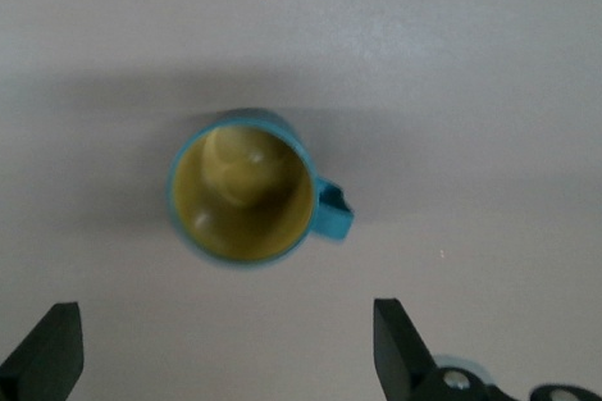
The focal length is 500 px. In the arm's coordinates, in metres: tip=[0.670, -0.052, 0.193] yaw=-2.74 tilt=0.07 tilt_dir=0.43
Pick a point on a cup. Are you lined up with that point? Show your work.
Cup: pixel (242, 191)
Where the gripper would land: (261, 180)
Error right in the picture: about -0.013 m
Error up in the picture: about -0.008 m
Picture right, in the arm's axes = (cos(yaw), sin(yaw)) = (cos(-2.74), sin(-2.74)) = (-0.920, -0.391)
Picture up, in the arm's axes = (-sin(yaw), cos(yaw)) = (0.391, -0.920)
Move = error right * picture right + error up * picture up = -0.013 * (-0.920, -0.391) + (-0.008) * (0.391, -0.920) = (0.009, 0.012) m
New position = tip + move = (0.670, -0.052) + (0.009, 0.012) = (0.679, -0.040) m
Distance to move = sqrt(0.009^2 + 0.012^2) = 0.015 m
Lined up (within 0.02 m)? 0.015 < 0.02, so yes
